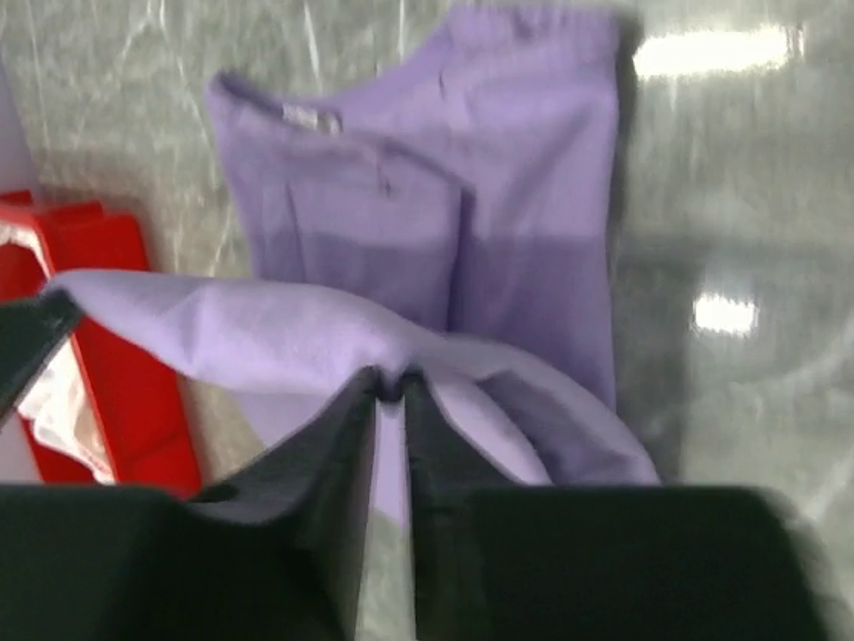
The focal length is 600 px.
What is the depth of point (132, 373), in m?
0.506
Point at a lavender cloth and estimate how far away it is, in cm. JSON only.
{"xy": [267, 339], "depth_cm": 22.5}
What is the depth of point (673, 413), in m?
0.236
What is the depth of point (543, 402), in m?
0.214
